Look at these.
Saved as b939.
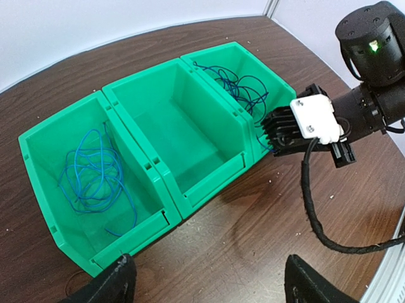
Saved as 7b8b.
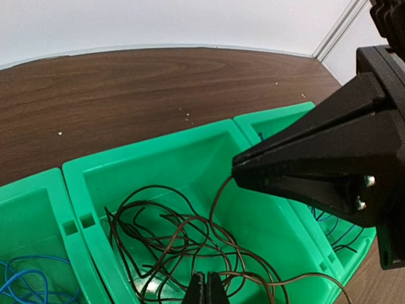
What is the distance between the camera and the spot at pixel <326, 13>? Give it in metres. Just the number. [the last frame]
0.463

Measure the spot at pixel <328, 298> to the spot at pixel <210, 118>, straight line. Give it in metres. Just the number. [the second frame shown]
0.225

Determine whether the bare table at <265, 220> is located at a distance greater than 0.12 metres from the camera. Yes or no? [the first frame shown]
Yes.

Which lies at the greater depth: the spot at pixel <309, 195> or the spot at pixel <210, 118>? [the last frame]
spot at pixel <210, 118>

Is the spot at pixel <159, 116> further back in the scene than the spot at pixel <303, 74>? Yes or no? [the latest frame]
No.

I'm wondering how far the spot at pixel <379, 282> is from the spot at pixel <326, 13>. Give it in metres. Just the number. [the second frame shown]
0.580

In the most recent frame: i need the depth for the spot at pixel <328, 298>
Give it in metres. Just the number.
0.120

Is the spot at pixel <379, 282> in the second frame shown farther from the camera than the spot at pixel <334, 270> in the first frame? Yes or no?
No.

